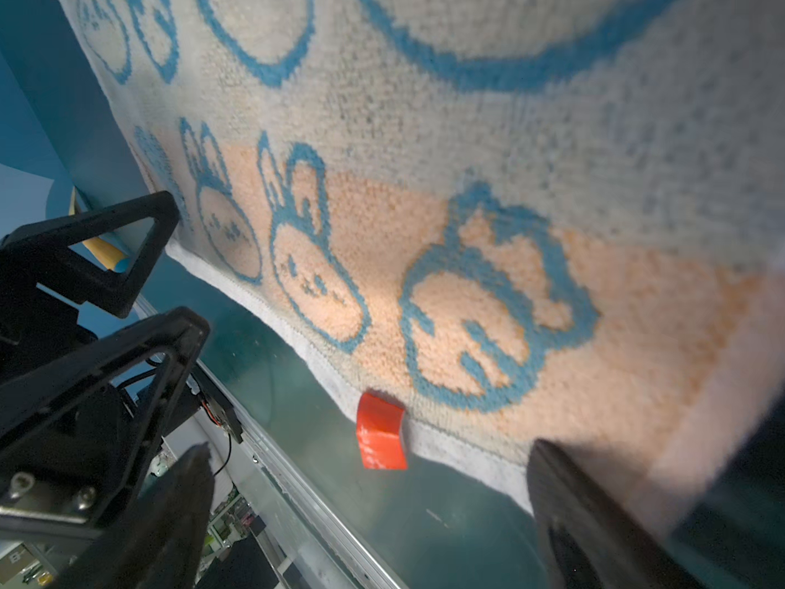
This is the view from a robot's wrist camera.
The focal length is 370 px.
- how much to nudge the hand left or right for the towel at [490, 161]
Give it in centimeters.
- The side-to-side move that centers the gripper on the towel at [490, 161] is 2.4 cm right.
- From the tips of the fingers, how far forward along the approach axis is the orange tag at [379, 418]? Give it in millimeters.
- Ignoring sideways offset, the orange tag at [379, 418] is ahead of the fingertips along the tool axis by 28 mm.
